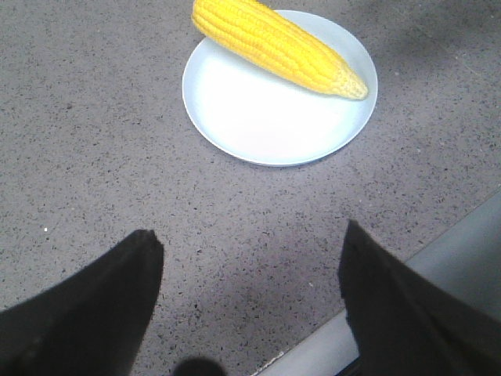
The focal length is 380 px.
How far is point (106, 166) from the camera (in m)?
0.350
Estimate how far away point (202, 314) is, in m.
0.288
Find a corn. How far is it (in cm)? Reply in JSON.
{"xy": [246, 27], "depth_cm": 34.9}
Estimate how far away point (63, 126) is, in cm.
37.2
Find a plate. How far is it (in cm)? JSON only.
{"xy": [267, 121], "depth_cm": 36.1}
